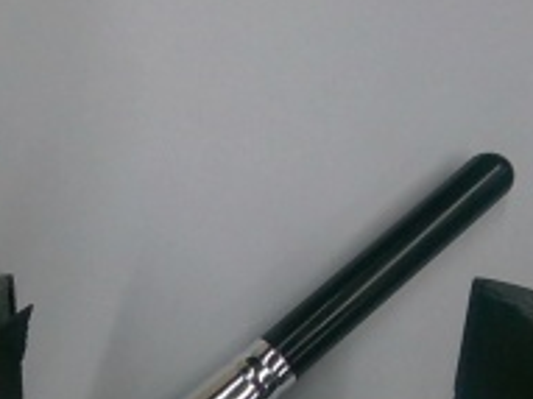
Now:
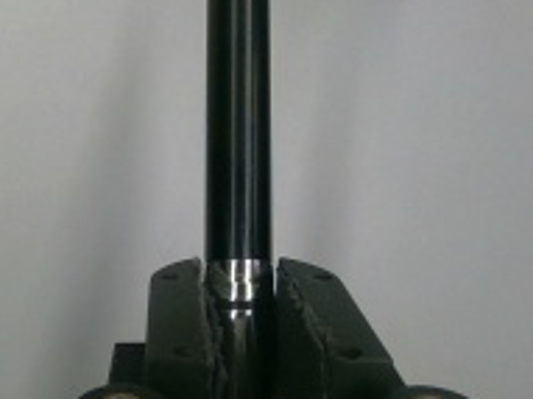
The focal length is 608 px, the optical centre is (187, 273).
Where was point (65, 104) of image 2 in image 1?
out of view
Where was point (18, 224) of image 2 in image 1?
[208, 137]
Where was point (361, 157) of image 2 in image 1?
out of view
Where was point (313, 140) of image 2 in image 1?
out of view
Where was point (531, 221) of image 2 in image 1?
out of view
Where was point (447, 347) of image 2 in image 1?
out of view
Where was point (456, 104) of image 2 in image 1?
out of view
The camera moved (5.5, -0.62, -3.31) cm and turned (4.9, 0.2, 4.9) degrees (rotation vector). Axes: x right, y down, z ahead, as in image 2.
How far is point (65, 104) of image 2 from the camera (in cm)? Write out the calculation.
Match in image 1: out of view, so can't triangulate
Depth by eye ≈ 20.4 cm
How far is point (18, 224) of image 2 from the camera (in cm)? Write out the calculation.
Match in image 1: (208, 137)
Lens distortion: small
With the camera's turn undone = (208, 137) rotated by (-4.9, -0.2, -4.9) degrees = (196, 189)
Disparity in x = 196 - 18 = 178 px
Pixels from centre = 196 - 187 = 9 px
Depth = (focal length × move right - pixels from centre × move ahead) / disparity = (608 × 5.5 - 9 × (-3.31)) / 178 = (3344 - (-29.79)) / 178 = 3373.79 / 178 = 19.0 cm
